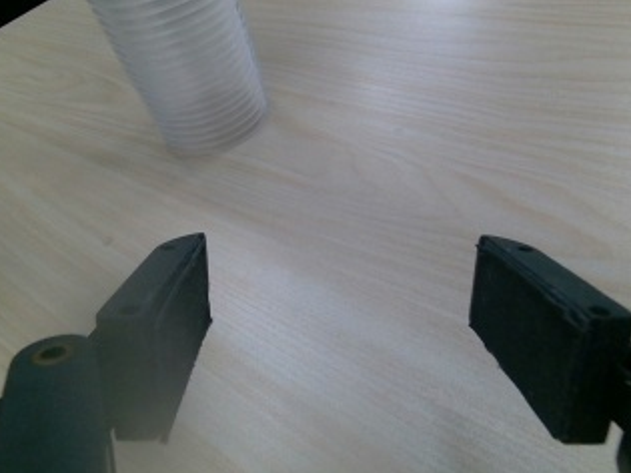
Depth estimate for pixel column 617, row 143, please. 19.5cm
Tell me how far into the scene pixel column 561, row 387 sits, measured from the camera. 7.4cm
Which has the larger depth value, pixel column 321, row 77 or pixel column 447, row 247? pixel column 321, row 77
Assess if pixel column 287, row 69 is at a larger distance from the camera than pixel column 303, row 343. yep
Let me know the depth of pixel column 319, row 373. 15.4cm
